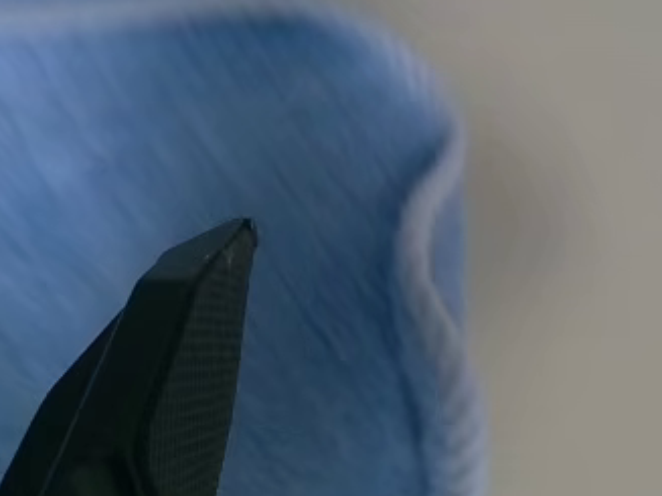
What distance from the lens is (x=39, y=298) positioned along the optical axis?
20.2cm

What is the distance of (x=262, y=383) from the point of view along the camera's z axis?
195 mm

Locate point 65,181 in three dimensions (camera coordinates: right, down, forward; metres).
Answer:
(-0.066, -0.017, 0.207)

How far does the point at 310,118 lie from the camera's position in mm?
207

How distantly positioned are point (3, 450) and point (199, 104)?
0.308ft

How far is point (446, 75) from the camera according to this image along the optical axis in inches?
8.31

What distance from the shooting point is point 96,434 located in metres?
0.084

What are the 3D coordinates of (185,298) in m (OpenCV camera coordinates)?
(-0.017, 0.006, 0.100)

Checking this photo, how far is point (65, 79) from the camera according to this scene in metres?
0.211

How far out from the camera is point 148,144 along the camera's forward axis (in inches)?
8.22

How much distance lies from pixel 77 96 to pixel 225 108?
3.8 centimetres

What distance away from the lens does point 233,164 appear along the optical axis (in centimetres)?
20.6

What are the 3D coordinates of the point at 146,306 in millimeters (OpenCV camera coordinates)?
(-22, 7, 99)

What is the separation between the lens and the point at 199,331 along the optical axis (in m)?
0.102
